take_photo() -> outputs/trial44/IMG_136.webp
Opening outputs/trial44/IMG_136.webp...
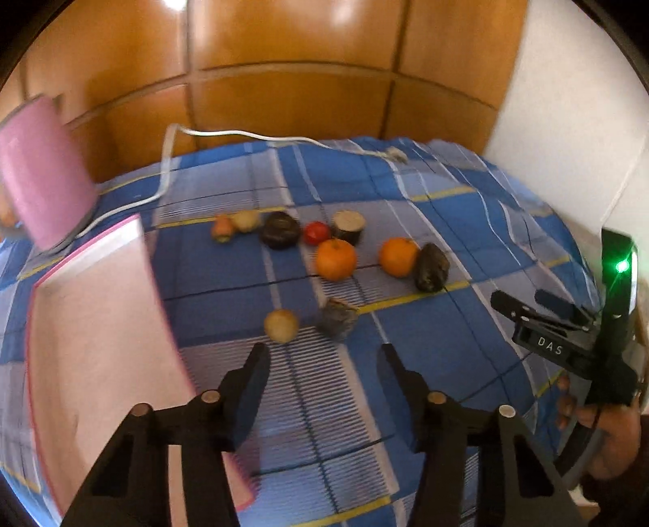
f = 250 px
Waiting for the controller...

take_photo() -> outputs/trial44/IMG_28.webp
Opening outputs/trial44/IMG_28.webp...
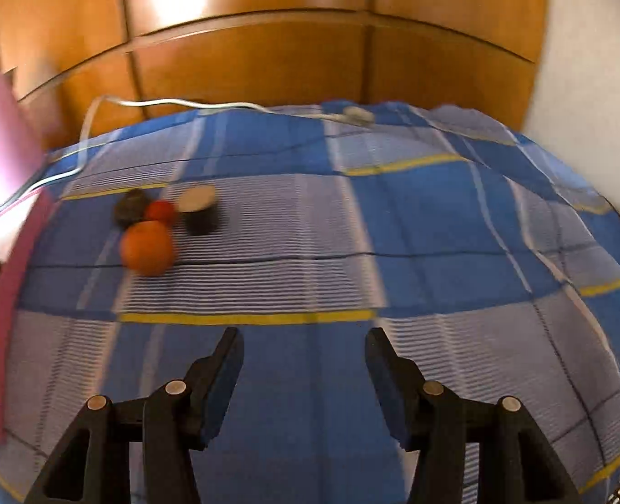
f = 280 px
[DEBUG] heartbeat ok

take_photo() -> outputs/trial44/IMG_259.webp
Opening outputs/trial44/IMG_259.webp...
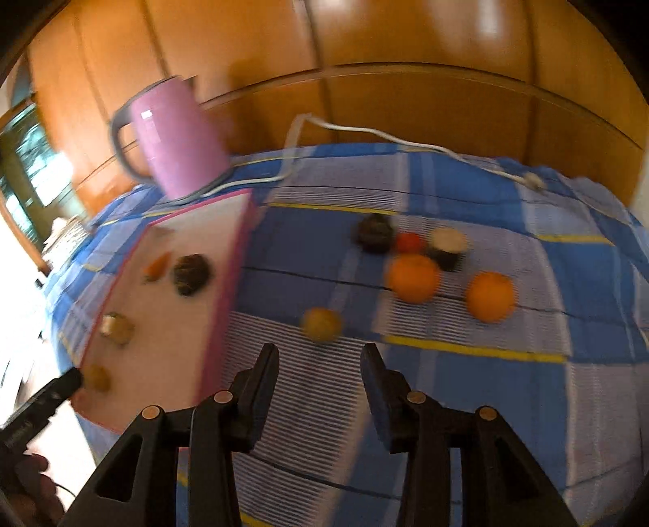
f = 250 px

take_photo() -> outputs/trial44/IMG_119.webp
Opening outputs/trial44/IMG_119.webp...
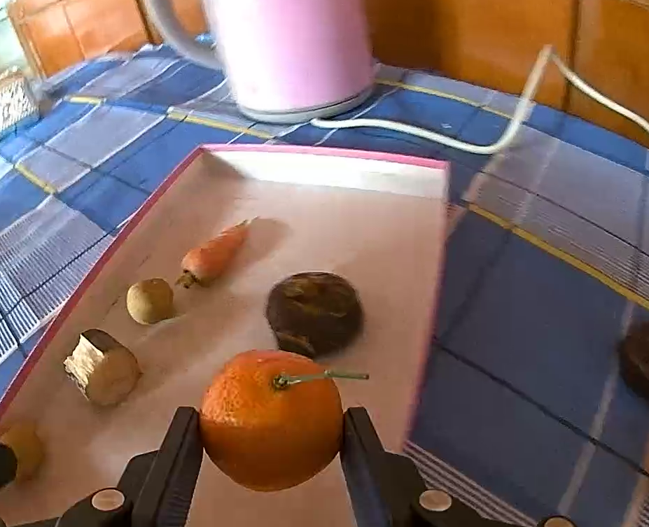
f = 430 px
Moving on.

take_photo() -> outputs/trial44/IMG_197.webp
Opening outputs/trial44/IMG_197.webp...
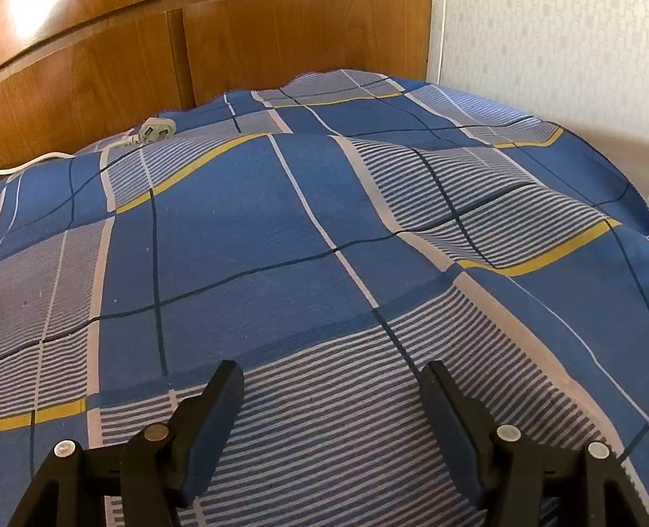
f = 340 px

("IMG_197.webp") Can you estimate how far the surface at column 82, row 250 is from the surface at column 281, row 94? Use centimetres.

My estimate is 31.0cm.

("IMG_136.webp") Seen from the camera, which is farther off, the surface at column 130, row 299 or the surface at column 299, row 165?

That would be the surface at column 299, row 165.

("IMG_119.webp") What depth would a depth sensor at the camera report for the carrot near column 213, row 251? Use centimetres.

The camera is 23.7cm from the carrot near column 213, row 251.

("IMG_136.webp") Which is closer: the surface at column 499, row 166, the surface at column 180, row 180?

The surface at column 180, row 180 sits closer.

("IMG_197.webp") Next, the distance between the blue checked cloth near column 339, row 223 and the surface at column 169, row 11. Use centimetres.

Close to 36.2cm.

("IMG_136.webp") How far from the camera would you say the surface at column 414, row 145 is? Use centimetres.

It's roughly 47.0cm from the lens.

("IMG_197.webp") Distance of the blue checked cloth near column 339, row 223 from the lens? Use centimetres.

The depth is 18.7cm.

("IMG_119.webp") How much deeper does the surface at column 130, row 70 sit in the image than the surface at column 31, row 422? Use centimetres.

The surface at column 130, row 70 is 44.0cm farther back.

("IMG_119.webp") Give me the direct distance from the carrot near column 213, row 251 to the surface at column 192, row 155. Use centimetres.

Approximately 10.3cm.

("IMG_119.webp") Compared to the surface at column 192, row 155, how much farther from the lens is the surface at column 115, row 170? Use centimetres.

Around 6.9cm, I think.

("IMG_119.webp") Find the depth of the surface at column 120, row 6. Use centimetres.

Depth: 69.9cm.

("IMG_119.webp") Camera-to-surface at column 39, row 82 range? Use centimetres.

The depth is 74.7cm.

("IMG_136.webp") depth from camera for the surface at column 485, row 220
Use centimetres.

Roughly 32.2cm from the viewpoint.

